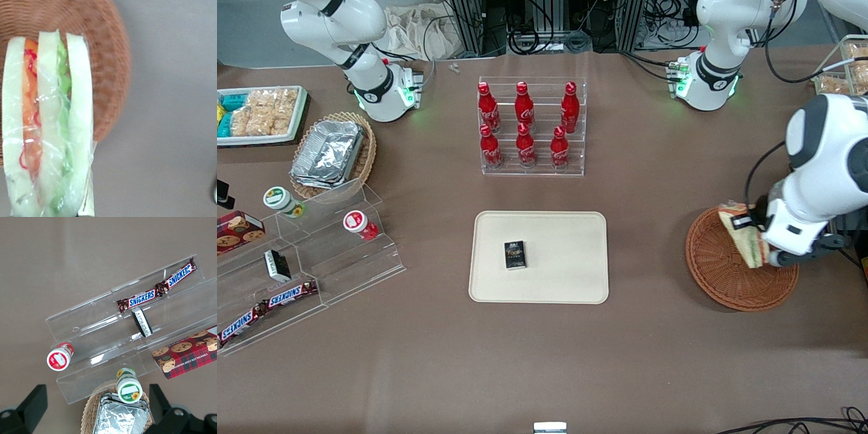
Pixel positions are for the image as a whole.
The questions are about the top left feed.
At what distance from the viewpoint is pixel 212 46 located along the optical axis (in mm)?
397

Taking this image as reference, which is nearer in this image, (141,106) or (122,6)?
(122,6)

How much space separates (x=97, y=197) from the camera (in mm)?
479

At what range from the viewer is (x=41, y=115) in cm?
14.5

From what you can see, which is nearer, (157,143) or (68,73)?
(68,73)

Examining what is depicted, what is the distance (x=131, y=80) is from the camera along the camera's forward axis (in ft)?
1.347

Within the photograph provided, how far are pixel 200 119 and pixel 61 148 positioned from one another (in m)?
0.337

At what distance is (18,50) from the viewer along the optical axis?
0.533 feet

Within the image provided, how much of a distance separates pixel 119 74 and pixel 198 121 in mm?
165

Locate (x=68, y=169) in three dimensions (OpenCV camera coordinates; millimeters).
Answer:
(-20, 31, 138)

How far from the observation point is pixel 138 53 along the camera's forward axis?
39.7 cm

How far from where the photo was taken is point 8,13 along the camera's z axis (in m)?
0.359

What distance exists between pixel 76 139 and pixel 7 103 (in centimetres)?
4.2

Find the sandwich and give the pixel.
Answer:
[47, 134]

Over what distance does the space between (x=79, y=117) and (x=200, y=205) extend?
0.410 metres

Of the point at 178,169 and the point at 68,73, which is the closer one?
the point at 68,73

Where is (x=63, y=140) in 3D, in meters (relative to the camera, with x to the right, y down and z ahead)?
(-0.023, 0.017, 0.143)

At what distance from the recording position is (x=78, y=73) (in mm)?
166
